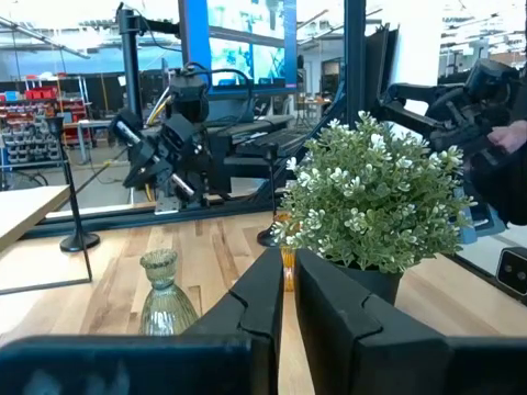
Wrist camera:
The plant — how far ahead of the fingertips along the approach axis in metres? Number only.

0.198

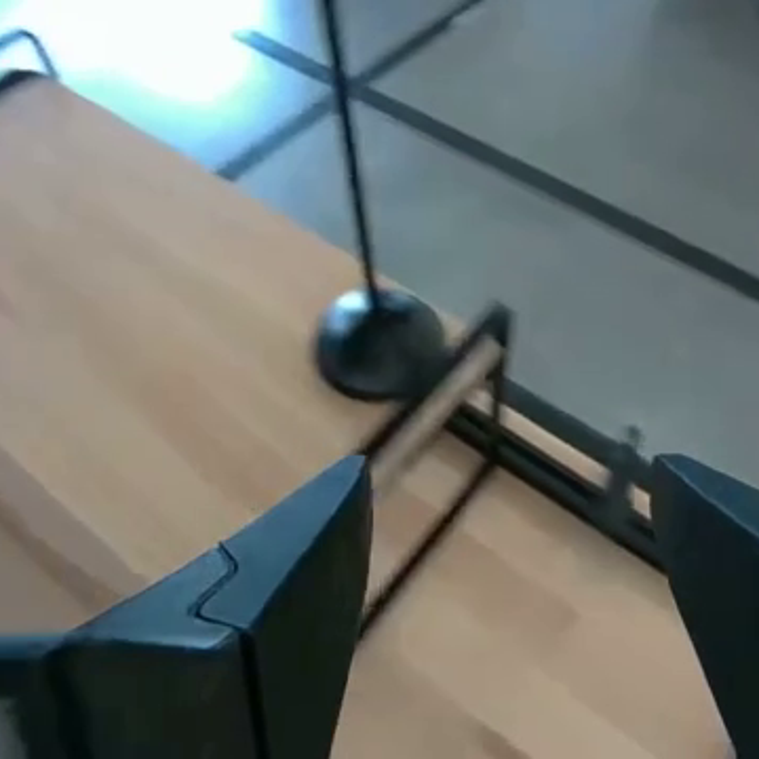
The tall black holder at (378, 334) — how far ahead of the fingertips along the approach axis in metres? Number only.

0.236

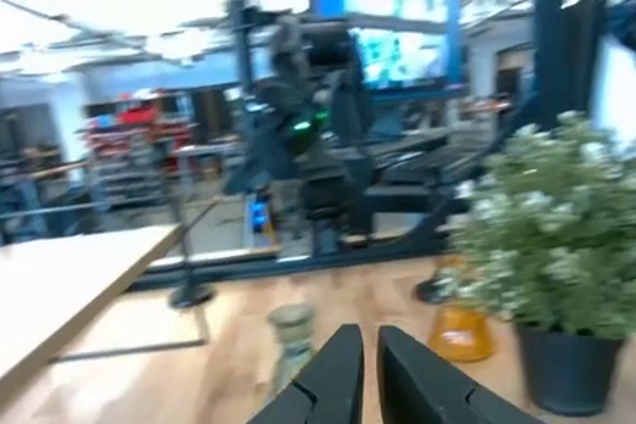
The plant — how far ahead of the fingertips along the approach axis in metres? Number only.

0.180

